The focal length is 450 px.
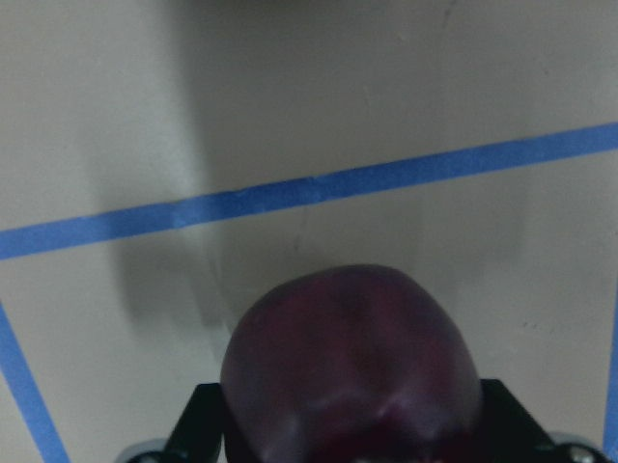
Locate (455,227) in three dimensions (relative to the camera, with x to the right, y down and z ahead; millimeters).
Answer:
(52, -2, 163)

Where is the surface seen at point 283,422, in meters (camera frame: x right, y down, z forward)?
(-0.007, 0.048, 0.114)

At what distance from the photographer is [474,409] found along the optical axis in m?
0.130

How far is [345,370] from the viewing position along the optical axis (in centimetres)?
11.8

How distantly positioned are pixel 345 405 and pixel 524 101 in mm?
114

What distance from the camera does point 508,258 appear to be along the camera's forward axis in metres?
0.170

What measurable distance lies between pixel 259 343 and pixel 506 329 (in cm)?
10.7

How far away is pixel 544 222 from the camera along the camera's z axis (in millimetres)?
167

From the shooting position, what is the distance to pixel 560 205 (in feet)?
0.542

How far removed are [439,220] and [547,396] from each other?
0.336ft

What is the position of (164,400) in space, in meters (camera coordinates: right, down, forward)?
(-0.056, 0.064, 0.171)

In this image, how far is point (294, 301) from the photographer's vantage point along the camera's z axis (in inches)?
5.40

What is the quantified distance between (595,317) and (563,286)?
23mm

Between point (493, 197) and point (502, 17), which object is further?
point (493, 197)

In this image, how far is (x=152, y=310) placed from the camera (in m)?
0.158

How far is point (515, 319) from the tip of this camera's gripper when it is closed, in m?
0.076

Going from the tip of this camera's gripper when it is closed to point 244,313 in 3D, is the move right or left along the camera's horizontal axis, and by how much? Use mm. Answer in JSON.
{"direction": "left", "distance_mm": 35}

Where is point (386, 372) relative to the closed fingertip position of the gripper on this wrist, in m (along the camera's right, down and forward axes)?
(0.008, -0.020, -0.041)

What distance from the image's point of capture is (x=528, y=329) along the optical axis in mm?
183

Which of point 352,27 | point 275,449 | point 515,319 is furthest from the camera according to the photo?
point 515,319

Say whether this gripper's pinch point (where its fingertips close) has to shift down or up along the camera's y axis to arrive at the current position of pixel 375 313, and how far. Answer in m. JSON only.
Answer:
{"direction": "up", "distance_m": 0.034}

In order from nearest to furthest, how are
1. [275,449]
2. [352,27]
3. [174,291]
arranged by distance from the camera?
[275,449], [352,27], [174,291]

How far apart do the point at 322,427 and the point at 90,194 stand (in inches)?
3.91

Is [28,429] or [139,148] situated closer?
[139,148]

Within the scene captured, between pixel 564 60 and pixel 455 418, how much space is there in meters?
0.119

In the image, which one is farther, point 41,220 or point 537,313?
point 537,313

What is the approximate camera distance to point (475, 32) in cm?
14.1
